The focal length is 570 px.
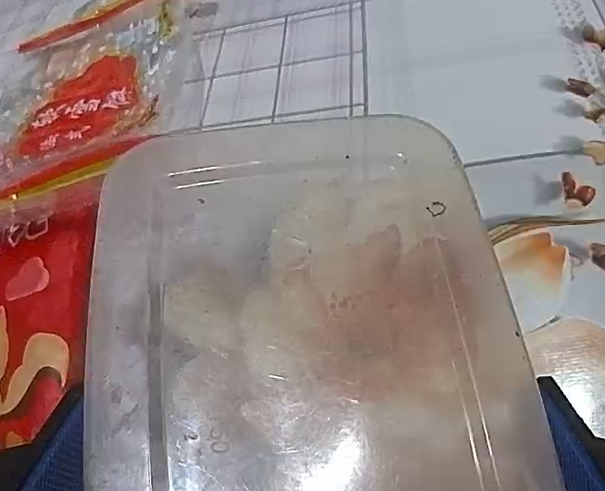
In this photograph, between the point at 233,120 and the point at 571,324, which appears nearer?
the point at 571,324

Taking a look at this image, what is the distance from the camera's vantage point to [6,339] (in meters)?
0.187

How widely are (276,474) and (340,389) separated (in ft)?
0.058

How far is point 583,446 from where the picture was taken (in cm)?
8.5

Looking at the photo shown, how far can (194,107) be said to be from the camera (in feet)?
0.736

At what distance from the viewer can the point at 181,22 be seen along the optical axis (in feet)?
0.857

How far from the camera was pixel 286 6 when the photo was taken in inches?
9.60

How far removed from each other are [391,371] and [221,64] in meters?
0.179

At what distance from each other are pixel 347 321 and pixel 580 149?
0.113 m

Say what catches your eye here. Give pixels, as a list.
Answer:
- clear plastic container [331, 430]
- clear wrapper [90, 96]

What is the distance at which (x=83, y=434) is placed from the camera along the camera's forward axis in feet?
0.303

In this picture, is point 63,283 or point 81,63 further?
point 81,63

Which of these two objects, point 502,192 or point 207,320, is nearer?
point 207,320

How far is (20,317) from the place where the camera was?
19.0 cm

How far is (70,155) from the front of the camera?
0.716 feet

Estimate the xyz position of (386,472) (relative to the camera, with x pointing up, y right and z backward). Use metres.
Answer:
(-0.036, 0.013, -0.085)

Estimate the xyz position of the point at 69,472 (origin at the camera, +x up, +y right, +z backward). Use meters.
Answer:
(-0.040, -0.041, -0.088)

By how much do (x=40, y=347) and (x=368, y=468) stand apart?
0.137 meters
